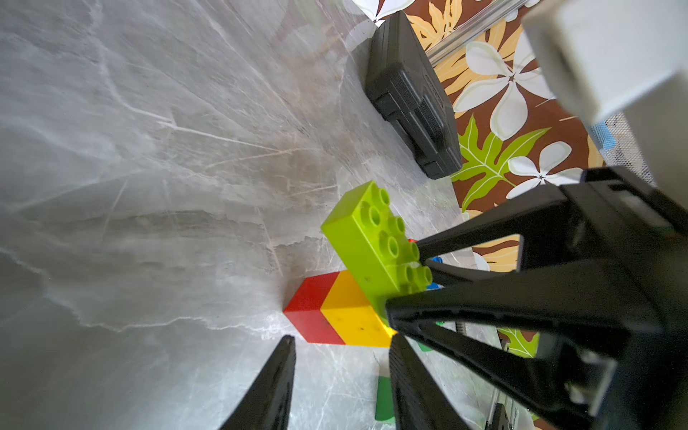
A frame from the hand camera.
**which one closer to camera, the point at (81, 178) or the point at (407, 104)? Answer in a sentence.**
The point at (81, 178) is in front.

**Estimate the camera's range to the point at (601, 270). Answer in a sentence.**
Its depth is about 7.2 centimeters.

**Find the depth of the point at (546, 178). Tell me briefly.**
Around 54.3 centimeters.

**Depth difference? the point at (472, 115) vs. the point at (107, 367). Answer in a sentence.**
It's 53.3 centimeters deeper.

**Guess how far the point at (295, 325) is from the lens. Answer in a sentence.**
The camera is 17.3 centimeters from the point at (295, 325).

